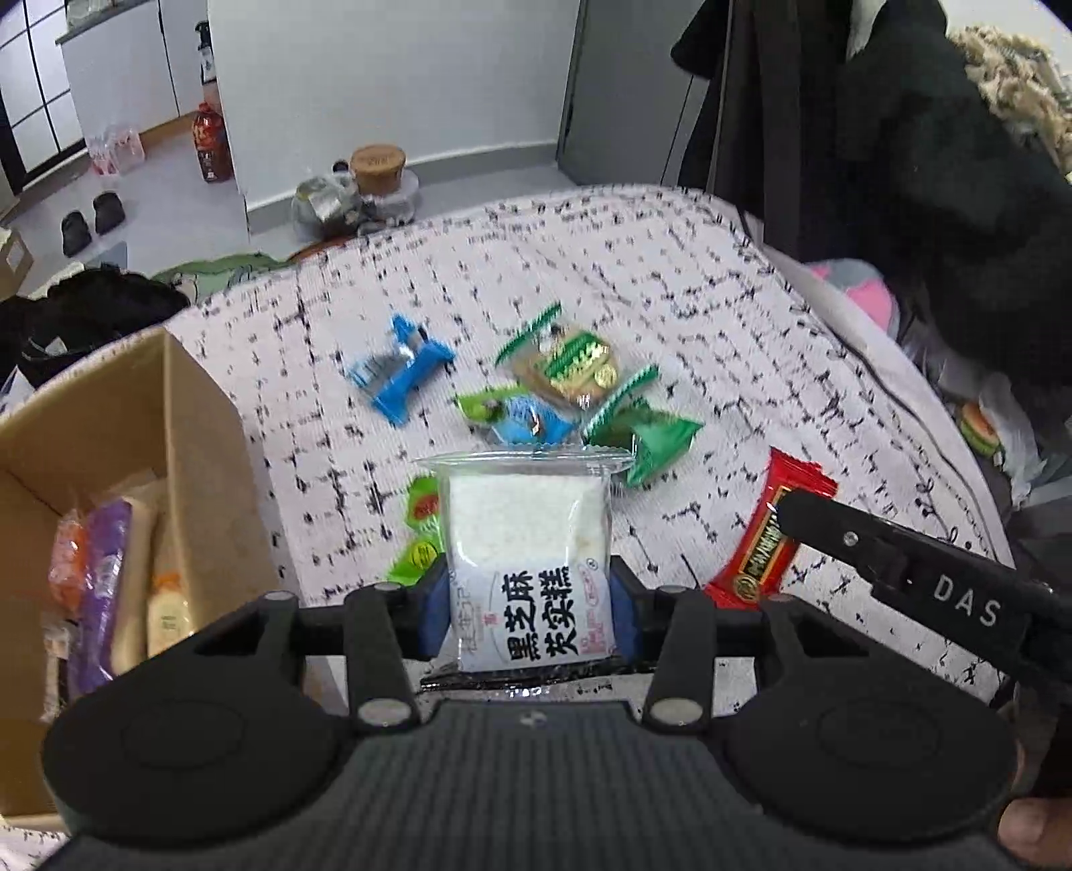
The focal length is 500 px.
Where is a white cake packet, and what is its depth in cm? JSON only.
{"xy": [530, 556], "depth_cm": 13.5}
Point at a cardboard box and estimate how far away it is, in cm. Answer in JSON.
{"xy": [195, 436], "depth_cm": 17.5}
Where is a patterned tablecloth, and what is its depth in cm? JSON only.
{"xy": [670, 288], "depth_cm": 34.9}
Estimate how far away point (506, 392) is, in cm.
27.1
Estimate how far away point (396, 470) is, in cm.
26.4
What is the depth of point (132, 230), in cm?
108.6
